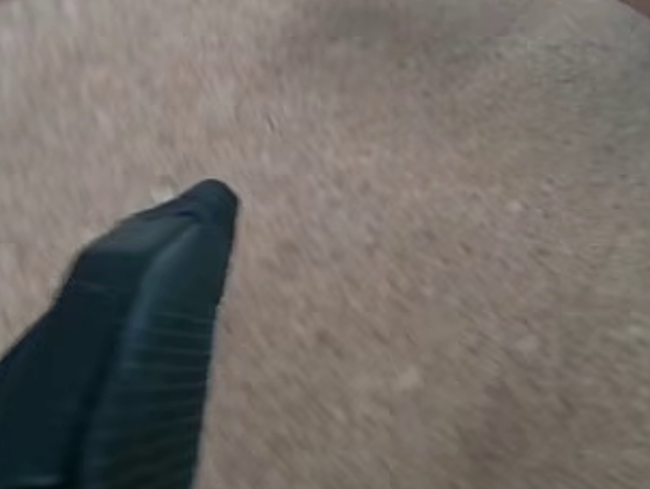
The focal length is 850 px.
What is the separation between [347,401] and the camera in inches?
5.88

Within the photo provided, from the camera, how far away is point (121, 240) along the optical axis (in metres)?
0.088

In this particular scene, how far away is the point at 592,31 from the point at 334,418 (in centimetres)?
15.0

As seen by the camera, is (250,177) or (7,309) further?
(250,177)

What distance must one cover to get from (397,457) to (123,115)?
9.6cm

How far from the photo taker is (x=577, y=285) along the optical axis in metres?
0.173

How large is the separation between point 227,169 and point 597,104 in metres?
0.100

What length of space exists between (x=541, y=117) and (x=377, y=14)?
55mm

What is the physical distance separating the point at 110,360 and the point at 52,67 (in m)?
0.142

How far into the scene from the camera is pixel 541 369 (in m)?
0.159

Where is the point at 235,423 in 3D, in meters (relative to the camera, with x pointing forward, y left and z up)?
(0.144, 0.014, -0.029)

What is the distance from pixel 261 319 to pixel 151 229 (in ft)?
0.222

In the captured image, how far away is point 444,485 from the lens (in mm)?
141

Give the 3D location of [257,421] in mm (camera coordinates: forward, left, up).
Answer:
(145, 11, -29)

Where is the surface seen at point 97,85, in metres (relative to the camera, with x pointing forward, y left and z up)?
(0.194, 0.051, 0.036)

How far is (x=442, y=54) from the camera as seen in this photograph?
8.64 inches

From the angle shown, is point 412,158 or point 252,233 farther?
point 412,158

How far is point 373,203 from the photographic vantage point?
18.1cm

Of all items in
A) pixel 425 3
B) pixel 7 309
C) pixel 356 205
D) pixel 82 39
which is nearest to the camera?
pixel 7 309

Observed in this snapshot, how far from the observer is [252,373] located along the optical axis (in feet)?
0.495

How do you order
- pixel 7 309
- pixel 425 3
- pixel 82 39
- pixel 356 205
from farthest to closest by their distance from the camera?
pixel 425 3
pixel 82 39
pixel 356 205
pixel 7 309

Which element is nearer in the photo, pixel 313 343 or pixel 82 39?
pixel 313 343

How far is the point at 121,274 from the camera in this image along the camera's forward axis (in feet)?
0.263
